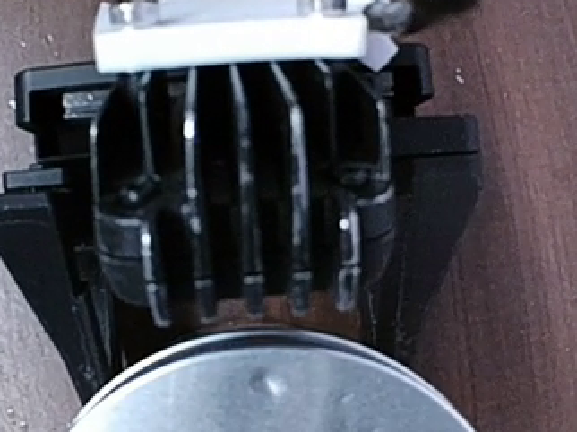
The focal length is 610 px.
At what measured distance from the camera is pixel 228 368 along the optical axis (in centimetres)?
8.8

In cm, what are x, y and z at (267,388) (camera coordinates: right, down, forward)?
(-0.3, 2.6, 8.8)

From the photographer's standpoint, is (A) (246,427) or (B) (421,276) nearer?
(A) (246,427)

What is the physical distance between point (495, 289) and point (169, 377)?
0.148 m

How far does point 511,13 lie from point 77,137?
174mm

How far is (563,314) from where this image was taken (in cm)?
20.6

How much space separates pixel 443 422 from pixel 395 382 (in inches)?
0.42

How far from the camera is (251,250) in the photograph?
0.103 metres

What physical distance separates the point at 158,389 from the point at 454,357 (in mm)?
138

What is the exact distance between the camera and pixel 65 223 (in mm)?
134

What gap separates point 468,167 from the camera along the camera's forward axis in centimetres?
14.4

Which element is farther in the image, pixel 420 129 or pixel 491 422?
pixel 491 422

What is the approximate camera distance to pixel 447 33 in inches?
8.58

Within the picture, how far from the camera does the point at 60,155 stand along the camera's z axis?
0.442ft

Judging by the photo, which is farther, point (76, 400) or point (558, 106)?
point (558, 106)

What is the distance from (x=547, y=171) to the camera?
8.40 inches

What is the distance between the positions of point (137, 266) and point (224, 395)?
2.8 cm

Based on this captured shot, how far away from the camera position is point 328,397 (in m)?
0.089

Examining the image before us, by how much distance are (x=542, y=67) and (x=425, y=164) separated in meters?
0.113

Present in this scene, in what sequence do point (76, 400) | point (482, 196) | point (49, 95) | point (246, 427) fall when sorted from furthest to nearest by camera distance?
point (482, 196)
point (76, 400)
point (49, 95)
point (246, 427)

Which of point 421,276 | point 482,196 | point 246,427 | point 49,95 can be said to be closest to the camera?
point 246,427

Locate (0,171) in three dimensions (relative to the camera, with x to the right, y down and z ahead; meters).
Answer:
(-0.100, -0.016, 0.196)

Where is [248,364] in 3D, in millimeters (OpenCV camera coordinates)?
(-6, 22, 89)
